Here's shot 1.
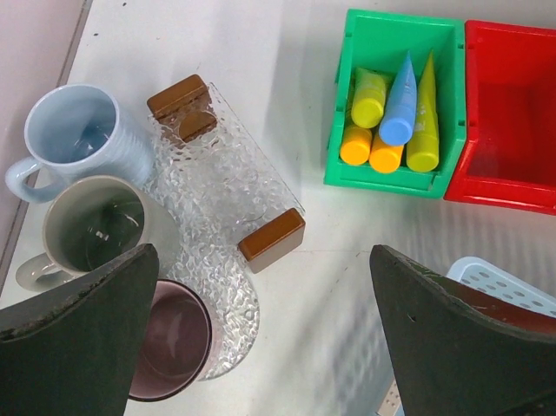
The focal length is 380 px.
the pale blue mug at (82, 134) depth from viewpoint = 408 millimeters
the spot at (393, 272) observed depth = 125 millimeters
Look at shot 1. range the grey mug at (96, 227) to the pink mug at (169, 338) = 138 millimeters
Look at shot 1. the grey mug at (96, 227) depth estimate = 381 millimeters
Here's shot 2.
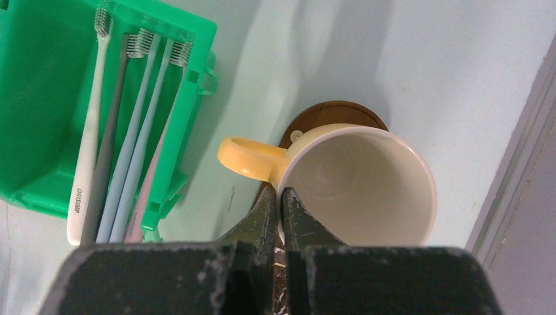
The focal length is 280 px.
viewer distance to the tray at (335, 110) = 231 millimeters
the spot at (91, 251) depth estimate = 34 millimeters
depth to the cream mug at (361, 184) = 191 millimeters
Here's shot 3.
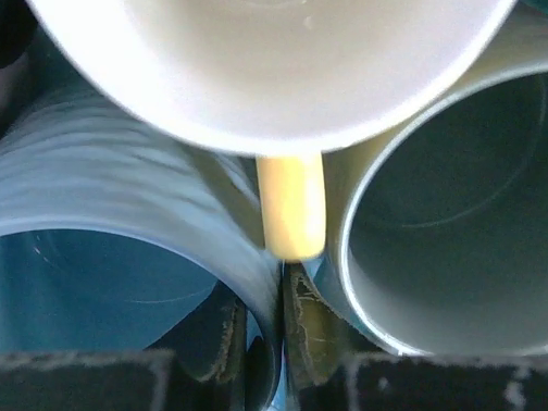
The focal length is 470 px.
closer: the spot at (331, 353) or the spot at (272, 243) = the spot at (331, 353)
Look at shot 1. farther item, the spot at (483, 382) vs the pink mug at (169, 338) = the pink mug at (169, 338)
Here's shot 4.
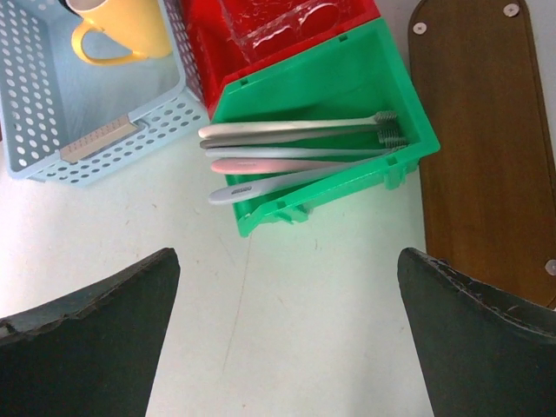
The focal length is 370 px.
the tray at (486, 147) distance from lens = 299 millimeters
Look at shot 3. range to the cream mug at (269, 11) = 158 millimeters
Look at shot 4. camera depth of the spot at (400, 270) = 144 millimeters
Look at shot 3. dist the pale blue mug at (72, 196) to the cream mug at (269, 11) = 97 millimeters
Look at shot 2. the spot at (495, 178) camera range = 285 millimeters
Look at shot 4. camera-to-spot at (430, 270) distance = 113 millimeters
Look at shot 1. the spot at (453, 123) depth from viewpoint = 353 millimeters
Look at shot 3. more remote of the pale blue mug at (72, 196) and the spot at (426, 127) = the spot at (426, 127)
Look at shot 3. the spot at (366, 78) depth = 88 millimeters
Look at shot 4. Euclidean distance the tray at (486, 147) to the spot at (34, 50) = 535 millimeters
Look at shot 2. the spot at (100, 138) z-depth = 222 millimeters
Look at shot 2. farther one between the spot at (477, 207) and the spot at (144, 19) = the spot at (477, 207)
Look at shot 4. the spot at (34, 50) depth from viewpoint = 480 millimeters
